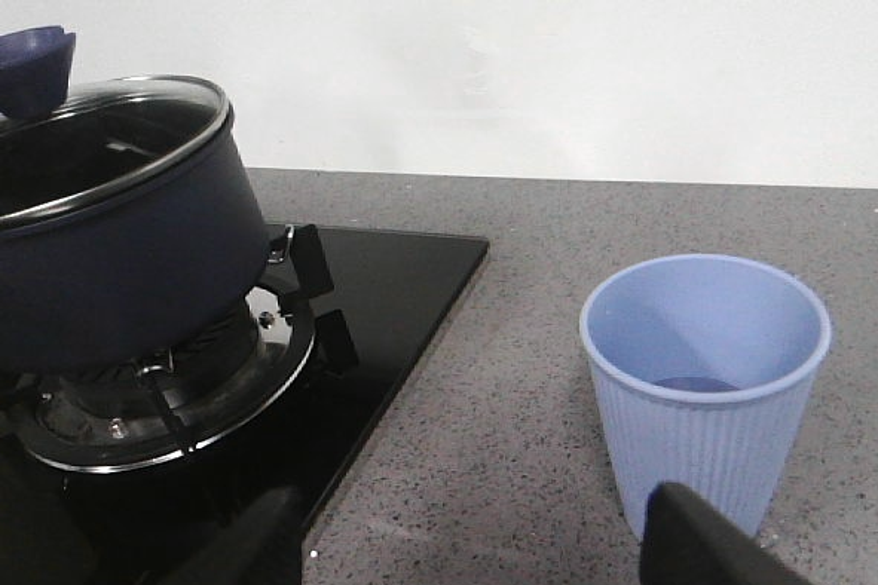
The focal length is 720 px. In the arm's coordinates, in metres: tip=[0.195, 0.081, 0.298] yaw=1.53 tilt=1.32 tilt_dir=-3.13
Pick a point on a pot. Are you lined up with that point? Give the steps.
Pot: at (134, 233)
Spot straight below the gripper: below the picture
Error right in the picture ~ -0.156 m
Error up in the picture ~ 0.213 m
Picture right, in the arm's axes = (cos(yaw), sin(yaw)) = (cos(1.53), sin(1.53)) = (0.041, 0.999)
Picture up, in the arm's axes = (-sin(yaw), cos(yaw)) = (-0.999, 0.041)
Move = error right * picture right + error up * picture up = -0.156 * (0.041, 0.999) + 0.213 * (-0.999, 0.041) = (-0.219, -0.147) m
New position = tip + move = (0.195, 0.081) + (-0.219, -0.147) = (-0.024, -0.066) m
Distance to move = sqrt((-0.219)**2 + (-0.147)**2) = 0.264 m
Lined up (within 0.02 m)? 0.264 >= 0.02, so no
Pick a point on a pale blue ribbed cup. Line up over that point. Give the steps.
Pale blue ribbed cup: at (707, 345)
Spot straight below the gripper: below the picture
Error right in the picture ~ 0.077 m
Error up in the picture ~ 0.164 m
Picture right, in the arm's axes = (cos(yaw), sin(yaw)) = (cos(1.53), sin(1.53)) = (0.041, 0.999)
Picture up, in the arm's axes = (-sin(yaw), cos(yaw)) = (-0.999, 0.041)
Move = error right * picture right + error up * picture up = 0.077 * (0.041, 0.999) + 0.164 * (-0.999, 0.041) = (-0.161, 0.084) m
New position = tip + move = (0.195, 0.081) + (-0.161, 0.084) = (0.034, 0.165) m
Distance to move = sqrt((-0.161)**2 + 0.084**2) = 0.182 m
Lined up before the move (within 0.02 m)? 0.182 >= 0.02, so no
